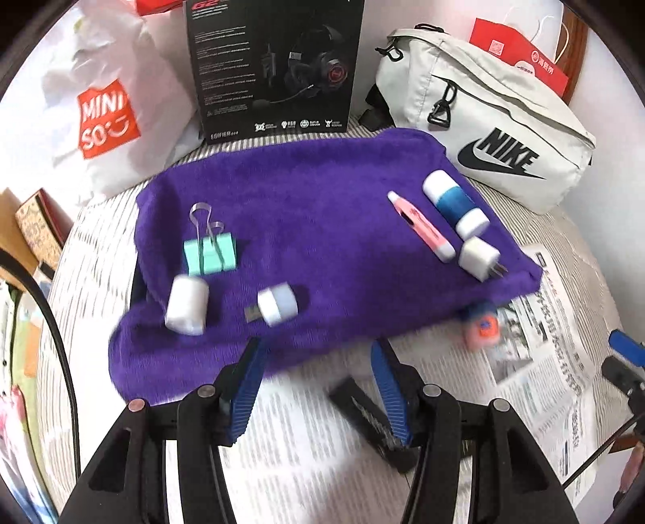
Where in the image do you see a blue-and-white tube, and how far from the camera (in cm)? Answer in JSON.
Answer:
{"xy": [456, 204], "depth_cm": 20.7}

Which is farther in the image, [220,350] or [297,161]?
[297,161]

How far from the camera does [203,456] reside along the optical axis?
47 millimetres

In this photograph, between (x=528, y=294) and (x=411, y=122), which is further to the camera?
(x=411, y=122)

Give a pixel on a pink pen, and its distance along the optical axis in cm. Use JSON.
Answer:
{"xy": [421, 224], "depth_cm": 21.2}

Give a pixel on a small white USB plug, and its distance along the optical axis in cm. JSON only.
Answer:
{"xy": [276, 304], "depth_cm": 15.4}

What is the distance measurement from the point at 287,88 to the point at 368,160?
147mm

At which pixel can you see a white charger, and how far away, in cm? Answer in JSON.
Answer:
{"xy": [480, 258], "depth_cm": 17.7}

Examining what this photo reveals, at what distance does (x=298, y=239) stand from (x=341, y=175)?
105mm

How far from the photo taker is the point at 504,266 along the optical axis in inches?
7.17

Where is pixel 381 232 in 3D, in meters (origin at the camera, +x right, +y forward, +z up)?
(0.057, 0.218, 0.044)

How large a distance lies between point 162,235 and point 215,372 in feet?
0.431

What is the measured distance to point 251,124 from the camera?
28.6 cm

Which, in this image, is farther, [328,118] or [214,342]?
[328,118]

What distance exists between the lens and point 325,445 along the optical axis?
0.135 meters

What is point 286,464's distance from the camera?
0.414ft

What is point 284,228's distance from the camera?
0.704 feet

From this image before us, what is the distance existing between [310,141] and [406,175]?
0.393 feet

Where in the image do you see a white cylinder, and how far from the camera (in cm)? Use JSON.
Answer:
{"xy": [186, 306], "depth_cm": 14.7}

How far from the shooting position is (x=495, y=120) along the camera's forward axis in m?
0.204

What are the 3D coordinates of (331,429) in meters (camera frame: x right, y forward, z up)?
(0.008, 0.141, -0.098)

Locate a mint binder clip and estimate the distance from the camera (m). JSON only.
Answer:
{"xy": [210, 252], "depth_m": 0.182}

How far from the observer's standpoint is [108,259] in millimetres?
198
